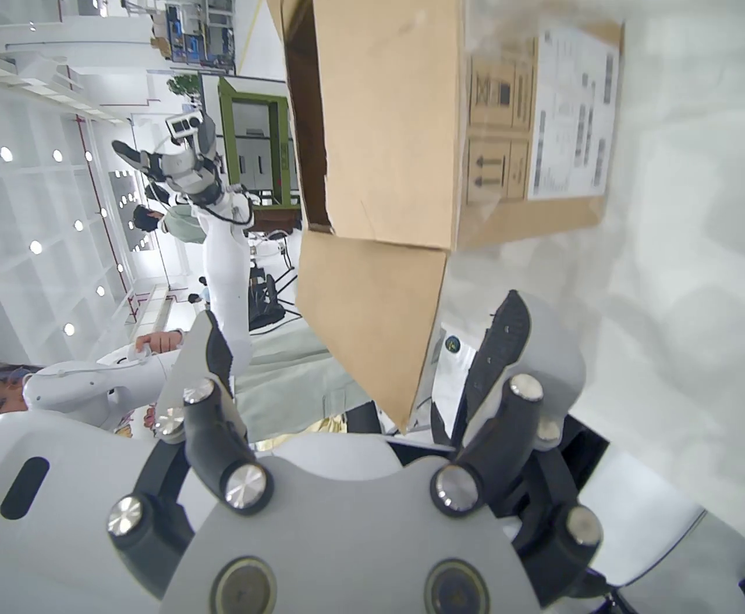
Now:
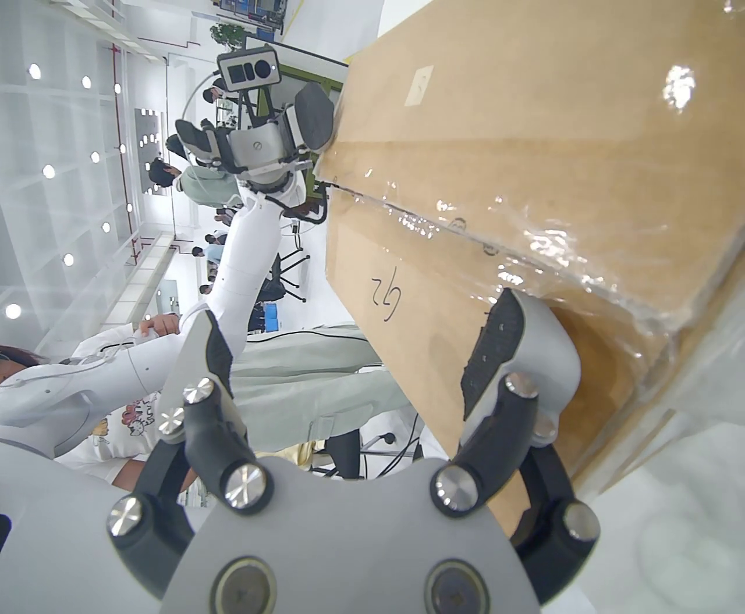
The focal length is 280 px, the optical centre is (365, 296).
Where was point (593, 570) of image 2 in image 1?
hidden
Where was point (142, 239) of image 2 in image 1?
[137, 296]
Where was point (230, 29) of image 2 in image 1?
[185, 80]
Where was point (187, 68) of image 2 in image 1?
[151, 125]
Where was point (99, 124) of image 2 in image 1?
[77, 194]
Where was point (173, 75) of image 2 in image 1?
[140, 134]
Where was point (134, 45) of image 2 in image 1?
[97, 112]
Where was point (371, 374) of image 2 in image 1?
hidden
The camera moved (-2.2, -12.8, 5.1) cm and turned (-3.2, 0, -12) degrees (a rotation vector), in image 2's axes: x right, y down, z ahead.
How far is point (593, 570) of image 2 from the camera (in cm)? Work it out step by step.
Match in image 1: hidden, so can't triangulate
Depth ≈ 21.8 cm
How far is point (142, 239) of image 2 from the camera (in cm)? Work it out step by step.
Match in image 1: (137, 296)
Lens distortion: small
Without the rotation = (137, 296) rotated by (3.2, 0, 12) degrees = (142, 233)
Shift in y = 233 - 239 = -6 px, too small to triangulate
Depth ≈ 521.9 cm
